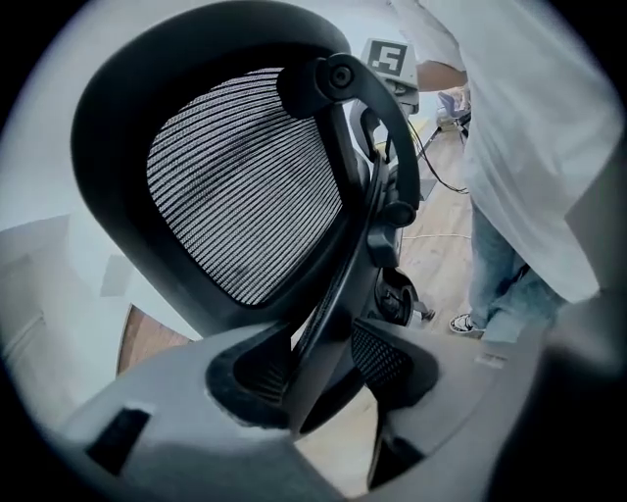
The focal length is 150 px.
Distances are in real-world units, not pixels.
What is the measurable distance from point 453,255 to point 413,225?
489mm

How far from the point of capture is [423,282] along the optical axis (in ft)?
3.03

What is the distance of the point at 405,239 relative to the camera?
1.25 m

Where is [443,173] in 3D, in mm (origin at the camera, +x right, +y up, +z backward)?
(1551, 932, -1368)

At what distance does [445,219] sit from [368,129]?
54.00 inches

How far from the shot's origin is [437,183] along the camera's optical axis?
4.409 feet

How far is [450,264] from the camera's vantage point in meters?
0.86

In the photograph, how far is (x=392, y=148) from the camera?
0.20 metres

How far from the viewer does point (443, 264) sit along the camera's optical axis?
0.89 m

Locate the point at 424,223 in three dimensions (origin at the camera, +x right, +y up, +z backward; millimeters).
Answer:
(1015, 244, -1205)

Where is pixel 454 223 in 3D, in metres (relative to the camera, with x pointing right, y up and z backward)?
(1.175, 0.222, -0.990)

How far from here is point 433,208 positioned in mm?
1219

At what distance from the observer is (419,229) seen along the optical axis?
1.20 metres

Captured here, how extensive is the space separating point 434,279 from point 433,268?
9.8cm

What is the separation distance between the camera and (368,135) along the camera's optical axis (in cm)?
20.6
